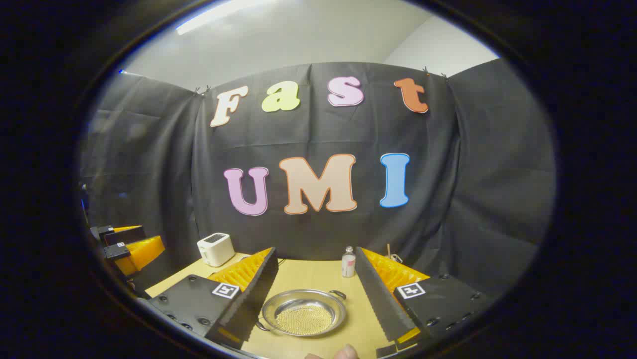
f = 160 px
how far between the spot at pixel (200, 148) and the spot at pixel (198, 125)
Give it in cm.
Estimated: 19.7cm.
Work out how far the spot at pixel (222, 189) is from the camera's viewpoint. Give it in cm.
Roughly 80.5cm.
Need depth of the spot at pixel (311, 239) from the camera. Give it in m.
About 0.823m.
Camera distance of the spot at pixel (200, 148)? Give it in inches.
Close to 30.9in.
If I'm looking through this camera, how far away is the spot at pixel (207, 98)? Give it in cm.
About 76.7cm from the camera.
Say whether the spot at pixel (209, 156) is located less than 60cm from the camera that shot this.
No.
